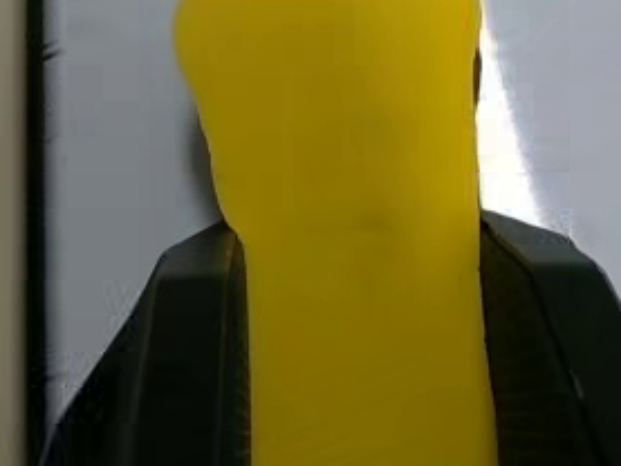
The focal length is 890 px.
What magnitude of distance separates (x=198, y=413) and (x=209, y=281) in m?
0.019

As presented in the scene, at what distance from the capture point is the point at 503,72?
12.8 centimetres

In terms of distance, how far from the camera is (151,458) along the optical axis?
6.4 cm

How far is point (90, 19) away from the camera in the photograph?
129 millimetres

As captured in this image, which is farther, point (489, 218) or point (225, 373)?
point (489, 218)

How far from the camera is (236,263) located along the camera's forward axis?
9.0 centimetres

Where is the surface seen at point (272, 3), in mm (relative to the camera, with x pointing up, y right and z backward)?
(26, -4, -99)

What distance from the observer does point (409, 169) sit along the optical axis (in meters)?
0.095

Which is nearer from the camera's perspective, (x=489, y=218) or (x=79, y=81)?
(x=489, y=218)

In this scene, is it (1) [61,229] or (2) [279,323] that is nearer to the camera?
(2) [279,323]

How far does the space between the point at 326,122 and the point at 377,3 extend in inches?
0.59

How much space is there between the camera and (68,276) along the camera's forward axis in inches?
4.71

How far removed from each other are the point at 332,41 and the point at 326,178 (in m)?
0.016

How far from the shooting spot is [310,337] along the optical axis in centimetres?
9.4

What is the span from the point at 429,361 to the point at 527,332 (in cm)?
1.6

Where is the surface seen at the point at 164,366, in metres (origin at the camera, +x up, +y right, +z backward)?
(-0.011, -0.012, -0.071)

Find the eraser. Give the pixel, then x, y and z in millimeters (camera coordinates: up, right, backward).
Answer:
(344,220), at (1, 3, -95)

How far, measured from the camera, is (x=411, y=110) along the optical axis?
96 millimetres
